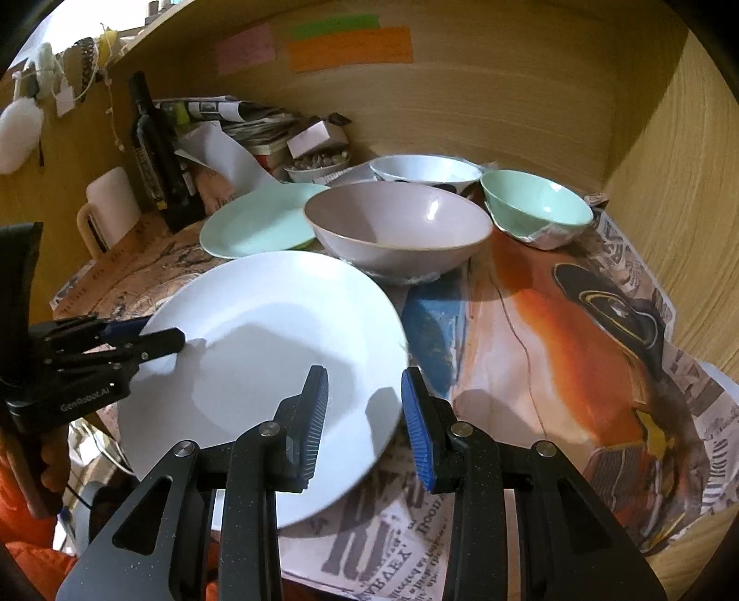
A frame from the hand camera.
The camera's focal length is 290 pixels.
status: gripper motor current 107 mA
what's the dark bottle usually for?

holding a drink, like wine

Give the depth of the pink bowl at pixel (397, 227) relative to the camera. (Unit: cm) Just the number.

29

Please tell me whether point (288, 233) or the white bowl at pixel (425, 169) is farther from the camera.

white bowl at pixel (425, 169)

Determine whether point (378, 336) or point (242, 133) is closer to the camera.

point (378, 336)

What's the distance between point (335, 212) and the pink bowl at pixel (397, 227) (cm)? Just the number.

7

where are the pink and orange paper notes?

they're stuck on the wooden wall at the back.

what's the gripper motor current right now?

the gripper motor current is 107 mA.

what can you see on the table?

plates, bowls, a bottle, a mug, papers

